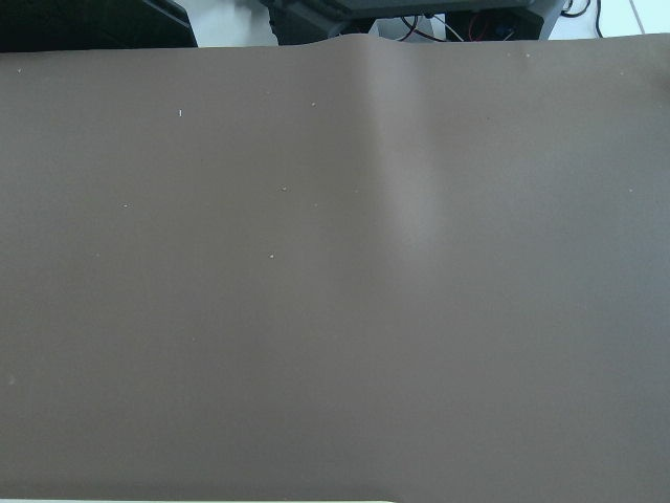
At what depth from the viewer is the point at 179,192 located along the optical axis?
38.2 cm

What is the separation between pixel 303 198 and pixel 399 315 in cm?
11.8

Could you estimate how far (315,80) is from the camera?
42.7 centimetres

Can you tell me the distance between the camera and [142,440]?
30.9 centimetres

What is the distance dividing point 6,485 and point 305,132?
12.61 inches

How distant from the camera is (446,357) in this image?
329 mm

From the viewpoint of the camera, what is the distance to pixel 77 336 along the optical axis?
33.6cm

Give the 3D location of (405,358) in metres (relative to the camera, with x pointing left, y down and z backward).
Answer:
(-0.047, 0.071, -0.329)

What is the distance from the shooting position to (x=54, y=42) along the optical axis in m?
0.448

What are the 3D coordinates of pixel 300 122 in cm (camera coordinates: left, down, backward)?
(2.9, -11.1, -41.0)

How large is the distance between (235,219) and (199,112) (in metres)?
0.109

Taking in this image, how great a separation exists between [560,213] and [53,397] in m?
0.383

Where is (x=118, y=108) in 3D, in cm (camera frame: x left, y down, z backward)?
(18.5, -12.5, -41.6)

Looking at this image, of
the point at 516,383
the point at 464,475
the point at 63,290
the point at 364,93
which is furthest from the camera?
the point at 364,93

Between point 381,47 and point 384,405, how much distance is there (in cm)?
31.3

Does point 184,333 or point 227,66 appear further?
point 227,66

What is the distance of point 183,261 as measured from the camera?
1.176 feet

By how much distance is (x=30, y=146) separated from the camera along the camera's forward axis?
0.401m

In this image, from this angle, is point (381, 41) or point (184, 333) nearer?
point (184, 333)

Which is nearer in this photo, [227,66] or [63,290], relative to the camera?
[63,290]

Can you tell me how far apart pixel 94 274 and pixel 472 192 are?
291 mm

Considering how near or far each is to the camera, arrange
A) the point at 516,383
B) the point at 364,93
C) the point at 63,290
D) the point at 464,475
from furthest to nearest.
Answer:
the point at 364,93 → the point at 63,290 → the point at 516,383 → the point at 464,475

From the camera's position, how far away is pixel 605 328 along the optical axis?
1.106 ft
